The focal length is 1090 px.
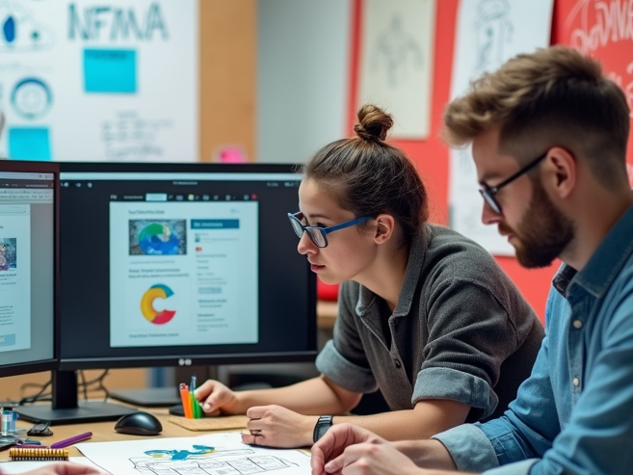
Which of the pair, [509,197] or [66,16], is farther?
[66,16]

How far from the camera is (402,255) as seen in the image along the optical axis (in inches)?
82.6

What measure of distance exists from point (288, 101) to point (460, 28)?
56.0 inches

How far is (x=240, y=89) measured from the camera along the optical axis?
3844 mm

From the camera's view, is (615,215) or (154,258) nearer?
(615,215)

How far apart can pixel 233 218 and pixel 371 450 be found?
861 mm

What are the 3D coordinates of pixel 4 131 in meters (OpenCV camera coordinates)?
(-1.00, -0.34, 3.46)

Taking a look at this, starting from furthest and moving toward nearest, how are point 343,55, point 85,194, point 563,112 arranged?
1. point 343,55
2. point 85,194
3. point 563,112

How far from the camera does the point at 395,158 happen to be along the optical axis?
2062 millimetres

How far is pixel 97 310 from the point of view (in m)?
2.19

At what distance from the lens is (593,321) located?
150cm

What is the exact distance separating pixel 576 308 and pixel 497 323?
0.43 m

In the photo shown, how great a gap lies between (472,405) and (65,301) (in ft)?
2.76

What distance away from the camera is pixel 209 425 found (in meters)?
2.10

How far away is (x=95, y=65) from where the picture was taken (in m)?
3.65

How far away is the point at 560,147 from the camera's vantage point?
1471 mm

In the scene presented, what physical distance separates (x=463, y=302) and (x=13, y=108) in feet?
6.82

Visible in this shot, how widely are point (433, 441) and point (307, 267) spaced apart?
725 millimetres

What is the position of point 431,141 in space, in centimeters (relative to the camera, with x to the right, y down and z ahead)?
(39, -33, 372)

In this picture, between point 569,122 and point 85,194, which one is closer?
point 569,122

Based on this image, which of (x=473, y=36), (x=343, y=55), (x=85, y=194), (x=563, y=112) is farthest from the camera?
(x=343, y=55)

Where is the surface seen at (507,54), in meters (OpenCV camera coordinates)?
(0.57, -0.55, 3.31)

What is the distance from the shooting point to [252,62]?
12.6 feet
